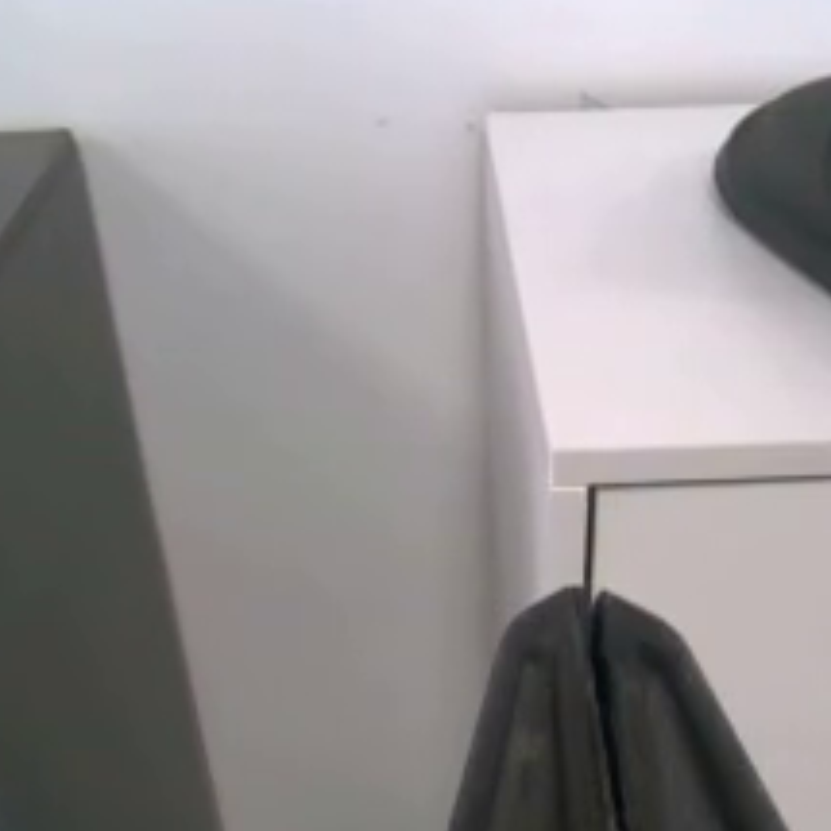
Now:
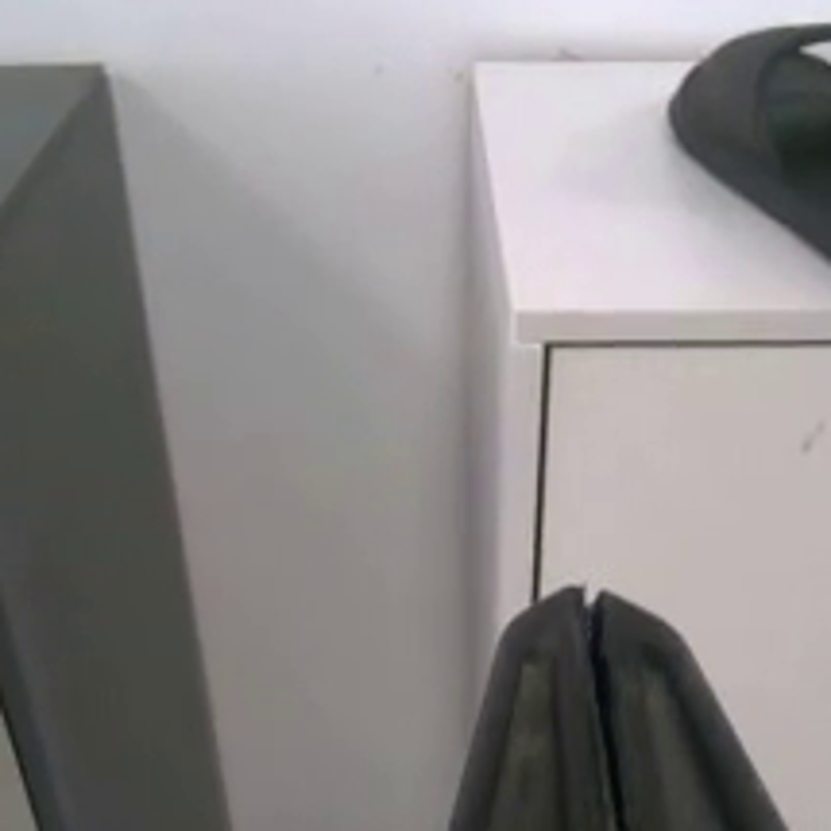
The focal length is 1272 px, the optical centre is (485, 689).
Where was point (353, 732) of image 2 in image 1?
[374, 823]
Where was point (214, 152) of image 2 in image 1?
[202, 220]
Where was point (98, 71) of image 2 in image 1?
[64, 137]
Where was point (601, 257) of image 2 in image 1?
[648, 368]
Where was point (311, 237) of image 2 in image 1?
[313, 308]
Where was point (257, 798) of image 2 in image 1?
out of view
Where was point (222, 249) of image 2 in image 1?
[215, 323]
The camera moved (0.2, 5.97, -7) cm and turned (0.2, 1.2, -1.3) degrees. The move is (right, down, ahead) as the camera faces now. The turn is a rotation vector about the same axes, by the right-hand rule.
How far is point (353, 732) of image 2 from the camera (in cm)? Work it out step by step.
Same point in image 1: (374, 823)
Lens distortion: small
Corrected for the turn = (374, 823) rotated by (-0.2, -1.2, 1.3) degrees = (344, 825)
Shift in y = 825 − 732 = 93 px
Pixels from centre = 825 − 689 = 136 px
Depth = (focal length × move down − pixels from centre × move ahead) ÷ shift = (1272 × 5.97 − 136 × (-7)) ÷ 93 = (7593.84 − (-952)) ÷ 93 = 8545.84 ÷ 93 = 91.9 cm
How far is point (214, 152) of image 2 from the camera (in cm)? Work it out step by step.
Same point in image 1: (202, 220)
Lens distortion: small
Corrected for the turn = (202, 220) rotated by (-0.2, -1.2, 1.3) degrees = (185, 216)
Shift in y = 216 − 152 = 64 px
Pixels from centre = 216 − 689 = -473 px
Depth = (focal length × move down − pixels from centre × move ahead) ÷ shift = (1272 × 5.97 − (-473) × (-7)) ÷ 64 = (7593.84 − 3311) ÷ 64 = 4282.84 ÷ 64 = 66.9 cm
